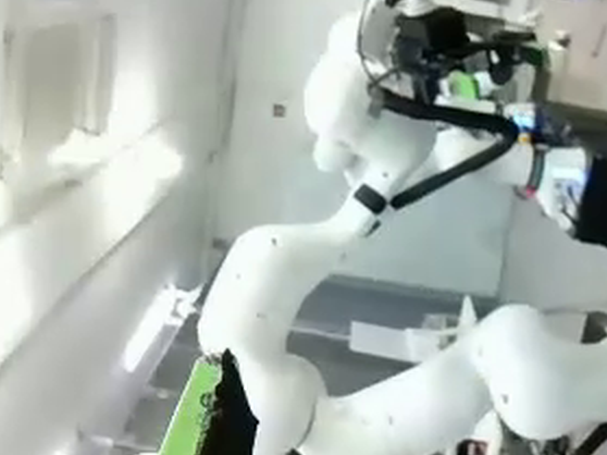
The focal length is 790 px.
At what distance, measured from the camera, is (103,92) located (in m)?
3.327

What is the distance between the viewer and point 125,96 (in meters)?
3.670

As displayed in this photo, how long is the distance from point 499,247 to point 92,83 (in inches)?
126.07

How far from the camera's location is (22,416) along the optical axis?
9.666 feet

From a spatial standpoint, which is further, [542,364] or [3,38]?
[3,38]

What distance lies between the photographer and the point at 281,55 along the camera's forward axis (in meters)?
5.566

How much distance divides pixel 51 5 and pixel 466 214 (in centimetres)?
342.4

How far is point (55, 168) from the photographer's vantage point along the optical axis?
3.060 m

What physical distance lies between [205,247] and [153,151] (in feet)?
4.379

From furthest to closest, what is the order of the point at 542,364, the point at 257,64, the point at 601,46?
1. the point at 257,64
2. the point at 601,46
3. the point at 542,364

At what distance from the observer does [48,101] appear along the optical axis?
2.894 metres

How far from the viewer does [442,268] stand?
5.473 m

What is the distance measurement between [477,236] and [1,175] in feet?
11.763

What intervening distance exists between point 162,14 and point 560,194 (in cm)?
270.2

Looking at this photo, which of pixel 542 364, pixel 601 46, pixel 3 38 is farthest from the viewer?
pixel 3 38

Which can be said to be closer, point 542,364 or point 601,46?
point 542,364

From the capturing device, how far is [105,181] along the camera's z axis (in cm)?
354.4

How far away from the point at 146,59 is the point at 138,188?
2.093ft

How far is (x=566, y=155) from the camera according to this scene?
180.0 centimetres

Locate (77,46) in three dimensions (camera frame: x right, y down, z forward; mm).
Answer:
(-922, -701, 3052)

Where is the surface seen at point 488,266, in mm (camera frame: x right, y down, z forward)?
(1280, 281, 5437)

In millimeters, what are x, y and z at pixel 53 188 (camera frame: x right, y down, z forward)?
(-1002, -142, 3070)
